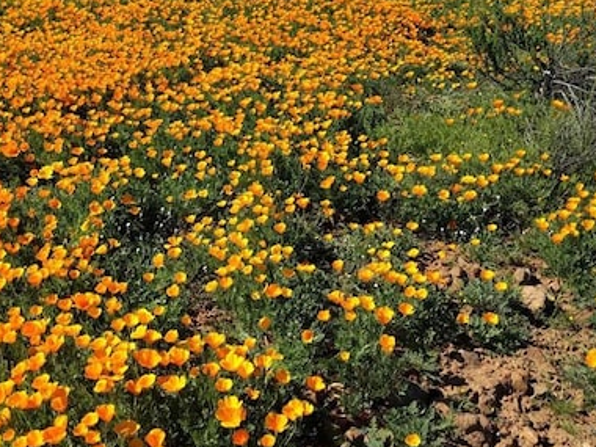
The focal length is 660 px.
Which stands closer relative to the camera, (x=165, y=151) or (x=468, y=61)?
(x=165, y=151)

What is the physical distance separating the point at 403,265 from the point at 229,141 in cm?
235

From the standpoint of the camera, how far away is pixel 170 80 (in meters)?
8.08

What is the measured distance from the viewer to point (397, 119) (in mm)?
7722

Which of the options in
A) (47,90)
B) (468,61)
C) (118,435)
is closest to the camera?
(118,435)

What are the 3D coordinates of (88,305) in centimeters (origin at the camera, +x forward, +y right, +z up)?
(408, -131, -51)

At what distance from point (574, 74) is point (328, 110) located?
10.1ft

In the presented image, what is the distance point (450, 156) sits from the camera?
20.0ft

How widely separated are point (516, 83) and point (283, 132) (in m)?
3.61

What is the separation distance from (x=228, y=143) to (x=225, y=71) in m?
2.01

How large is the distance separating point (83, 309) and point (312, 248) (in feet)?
6.43

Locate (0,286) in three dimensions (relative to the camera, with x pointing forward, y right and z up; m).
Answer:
(4.18, -1.93, -0.41)

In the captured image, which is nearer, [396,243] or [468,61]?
[396,243]

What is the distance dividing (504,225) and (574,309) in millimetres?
1088

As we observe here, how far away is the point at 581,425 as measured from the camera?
409cm

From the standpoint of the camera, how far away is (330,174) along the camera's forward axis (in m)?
6.23

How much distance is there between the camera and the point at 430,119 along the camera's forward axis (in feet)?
24.7

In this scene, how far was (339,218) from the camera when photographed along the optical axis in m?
5.93

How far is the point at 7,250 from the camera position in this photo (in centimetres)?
477

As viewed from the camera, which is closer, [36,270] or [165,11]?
[36,270]

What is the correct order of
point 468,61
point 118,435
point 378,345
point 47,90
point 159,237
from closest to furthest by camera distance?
point 118,435
point 378,345
point 159,237
point 47,90
point 468,61

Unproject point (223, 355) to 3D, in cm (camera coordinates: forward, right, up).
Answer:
(379, -42, -74)

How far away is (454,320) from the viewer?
4703 millimetres
